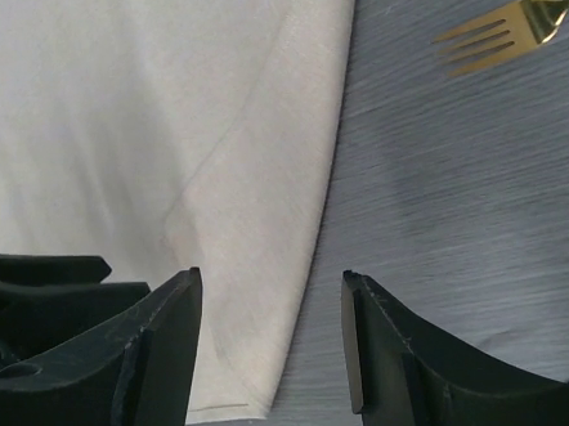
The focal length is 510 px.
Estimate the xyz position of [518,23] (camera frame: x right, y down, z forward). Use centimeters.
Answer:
(10.6, -8.6, 23.0)

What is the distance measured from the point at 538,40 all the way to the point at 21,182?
406mm

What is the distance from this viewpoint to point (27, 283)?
1.000 feet

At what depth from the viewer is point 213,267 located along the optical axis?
345 mm

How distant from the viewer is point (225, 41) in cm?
31.2

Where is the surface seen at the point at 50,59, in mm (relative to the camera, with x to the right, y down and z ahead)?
(-183, -120, 393)

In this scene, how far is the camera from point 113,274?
39.5cm

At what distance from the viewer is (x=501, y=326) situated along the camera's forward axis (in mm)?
257

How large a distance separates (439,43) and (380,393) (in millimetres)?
201

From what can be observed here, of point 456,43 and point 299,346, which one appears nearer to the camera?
point 456,43

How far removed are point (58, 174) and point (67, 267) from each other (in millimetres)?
118

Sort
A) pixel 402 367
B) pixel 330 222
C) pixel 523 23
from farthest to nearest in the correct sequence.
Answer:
1. pixel 330 222
2. pixel 523 23
3. pixel 402 367

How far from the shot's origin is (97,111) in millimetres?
376

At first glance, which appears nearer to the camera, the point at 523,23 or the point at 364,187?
the point at 523,23

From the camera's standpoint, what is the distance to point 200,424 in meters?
0.38

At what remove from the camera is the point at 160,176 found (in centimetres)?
35.6

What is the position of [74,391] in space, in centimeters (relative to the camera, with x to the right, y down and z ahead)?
(-2.5, 2.2, 6.0)

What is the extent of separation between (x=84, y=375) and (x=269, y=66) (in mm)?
255

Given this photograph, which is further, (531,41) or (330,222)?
(330,222)

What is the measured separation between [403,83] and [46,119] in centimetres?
29.1

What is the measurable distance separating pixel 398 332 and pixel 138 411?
49 millimetres

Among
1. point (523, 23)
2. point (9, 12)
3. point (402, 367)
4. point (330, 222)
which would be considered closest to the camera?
point (402, 367)

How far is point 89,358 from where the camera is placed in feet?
0.26
